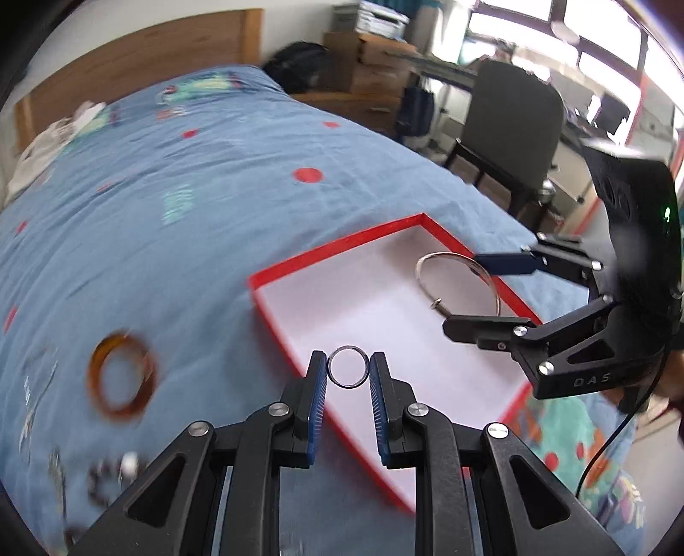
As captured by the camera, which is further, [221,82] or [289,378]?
[221,82]

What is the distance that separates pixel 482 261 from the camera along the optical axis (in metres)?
0.180

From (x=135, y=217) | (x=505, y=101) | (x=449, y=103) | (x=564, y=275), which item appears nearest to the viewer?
(x=564, y=275)

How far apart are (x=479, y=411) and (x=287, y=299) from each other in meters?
0.194

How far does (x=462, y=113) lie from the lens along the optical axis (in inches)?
52.12

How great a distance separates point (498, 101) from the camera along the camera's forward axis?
2.173 ft

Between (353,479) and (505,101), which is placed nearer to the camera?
(353,479)

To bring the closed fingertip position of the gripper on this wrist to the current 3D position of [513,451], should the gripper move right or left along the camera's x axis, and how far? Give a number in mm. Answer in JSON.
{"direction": "right", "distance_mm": 45}

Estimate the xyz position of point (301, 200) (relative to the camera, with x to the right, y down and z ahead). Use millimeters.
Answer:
(-59, -117, 323)

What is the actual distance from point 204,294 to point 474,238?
0.321 metres

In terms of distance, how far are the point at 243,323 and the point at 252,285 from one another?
34mm

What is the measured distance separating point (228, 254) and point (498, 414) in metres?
0.298

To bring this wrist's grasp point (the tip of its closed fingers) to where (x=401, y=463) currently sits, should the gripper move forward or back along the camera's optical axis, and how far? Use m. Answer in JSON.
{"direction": "back", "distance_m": 0.064}

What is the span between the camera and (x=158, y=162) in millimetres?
370

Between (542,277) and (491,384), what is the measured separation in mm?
203

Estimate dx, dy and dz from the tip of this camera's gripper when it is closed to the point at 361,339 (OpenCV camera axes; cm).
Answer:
(1.2, 0.6, 8.7)

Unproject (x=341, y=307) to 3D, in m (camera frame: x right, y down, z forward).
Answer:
(-0.005, 0.014, 0.234)

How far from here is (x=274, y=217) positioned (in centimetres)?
29.5

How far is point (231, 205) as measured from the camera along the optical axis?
30.4cm

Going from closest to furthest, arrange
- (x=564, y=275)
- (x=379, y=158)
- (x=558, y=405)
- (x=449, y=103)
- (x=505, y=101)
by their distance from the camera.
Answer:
(x=564, y=275)
(x=558, y=405)
(x=379, y=158)
(x=505, y=101)
(x=449, y=103)

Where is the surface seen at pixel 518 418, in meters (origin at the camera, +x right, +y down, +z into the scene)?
(0.154, 0.115, 0.181)

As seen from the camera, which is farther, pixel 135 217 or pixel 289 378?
pixel 135 217

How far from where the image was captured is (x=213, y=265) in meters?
0.237

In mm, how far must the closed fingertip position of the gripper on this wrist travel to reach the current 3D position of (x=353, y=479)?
90

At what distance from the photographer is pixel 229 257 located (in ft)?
0.808

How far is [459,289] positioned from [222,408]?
0.824 ft

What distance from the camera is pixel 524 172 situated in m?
0.744
